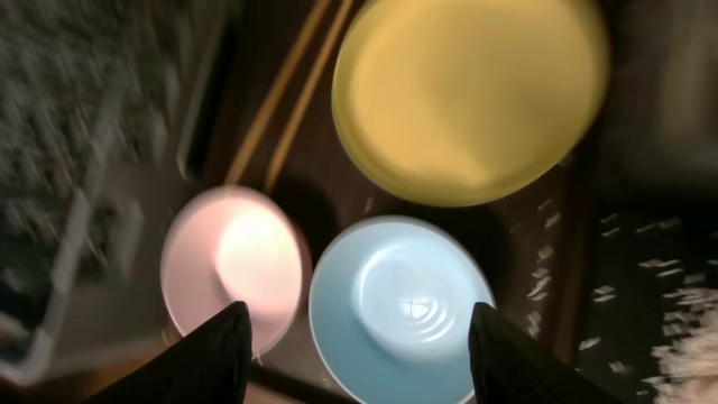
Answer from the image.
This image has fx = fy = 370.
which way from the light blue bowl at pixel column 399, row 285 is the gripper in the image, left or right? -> left
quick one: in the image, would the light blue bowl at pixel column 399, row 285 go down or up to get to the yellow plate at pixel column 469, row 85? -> up
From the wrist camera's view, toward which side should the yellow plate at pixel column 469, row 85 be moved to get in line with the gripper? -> left
